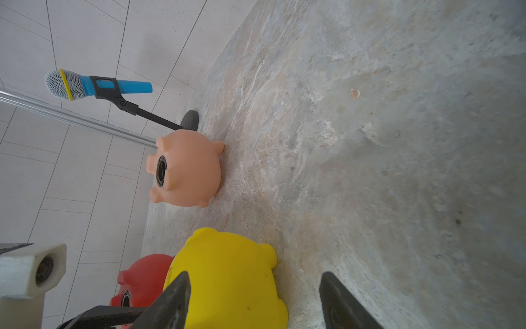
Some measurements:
In a NumPy image array indexed as img[row, col] with row 0 at the top, is the row index of the peach-pink piggy bank at <183, 166> smaller than that of the yellow piggy bank at <229, 265>?
A. yes
B. no
=> A
To touch the yellow piggy bank at <229, 265>, would the camera have to travel farther than the peach-pink piggy bank at <183, 166> is from it?
A. no
B. yes
=> A
Does the peach-pink piggy bank at <183, 166> fall inside the right half of the frame?
A. yes
B. no
=> B
Would it be accurate to say the yellow piggy bank at <229, 265> is farther from the camera than the peach-pink piggy bank at <183, 166>?
A. yes
B. no
=> B
